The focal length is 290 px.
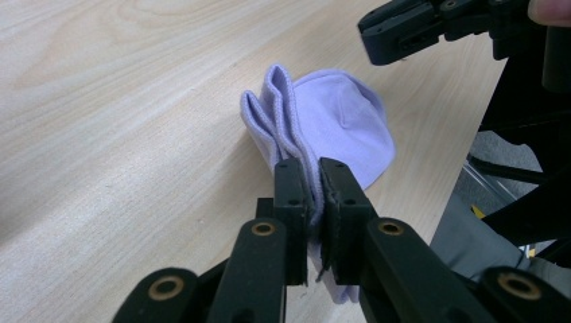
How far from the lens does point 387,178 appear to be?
21.9 centimetres

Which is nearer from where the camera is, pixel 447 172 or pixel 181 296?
pixel 181 296

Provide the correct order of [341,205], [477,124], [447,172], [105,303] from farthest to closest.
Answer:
[477,124] → [447,172] → [105,303] → [341,205]

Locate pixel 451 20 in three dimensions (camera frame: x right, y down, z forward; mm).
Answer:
(86, -73, 150)

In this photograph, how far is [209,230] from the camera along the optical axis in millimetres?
157

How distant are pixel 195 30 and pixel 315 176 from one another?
16.2cm

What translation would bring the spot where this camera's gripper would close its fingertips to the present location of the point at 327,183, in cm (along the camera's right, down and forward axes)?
(0.3, -0.1, -2.4)

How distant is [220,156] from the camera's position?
0.175 m

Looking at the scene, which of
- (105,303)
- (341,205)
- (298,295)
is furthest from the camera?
(298,295)

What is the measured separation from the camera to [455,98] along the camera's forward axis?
29.6 cm

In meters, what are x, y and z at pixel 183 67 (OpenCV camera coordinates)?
(-0.066, -0.061, 0.189)

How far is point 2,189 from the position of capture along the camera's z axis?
0.130 metres

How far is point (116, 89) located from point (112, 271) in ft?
0.326

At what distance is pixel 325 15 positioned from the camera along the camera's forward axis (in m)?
0.269

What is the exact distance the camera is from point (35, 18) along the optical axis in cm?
16.5

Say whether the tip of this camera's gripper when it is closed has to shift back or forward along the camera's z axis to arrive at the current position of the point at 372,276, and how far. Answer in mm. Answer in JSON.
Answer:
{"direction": "back", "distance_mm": 45}

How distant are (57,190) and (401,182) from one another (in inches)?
8.47

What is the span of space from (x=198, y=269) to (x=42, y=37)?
155 mm

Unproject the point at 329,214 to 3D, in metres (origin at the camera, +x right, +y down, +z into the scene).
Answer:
(0.013, 0.015, 0.085)

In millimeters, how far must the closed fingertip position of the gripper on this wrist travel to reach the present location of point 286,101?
35

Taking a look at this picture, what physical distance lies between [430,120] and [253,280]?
10.21 inches

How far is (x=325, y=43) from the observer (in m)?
0.253

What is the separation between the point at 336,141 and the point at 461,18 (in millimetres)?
95

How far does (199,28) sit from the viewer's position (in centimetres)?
20.7

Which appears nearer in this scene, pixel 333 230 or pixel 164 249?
pixel 333 230

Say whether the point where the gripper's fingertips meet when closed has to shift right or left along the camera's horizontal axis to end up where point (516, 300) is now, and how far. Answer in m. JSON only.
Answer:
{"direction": "right", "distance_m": 0.030}

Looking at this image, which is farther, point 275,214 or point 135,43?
point 135,43
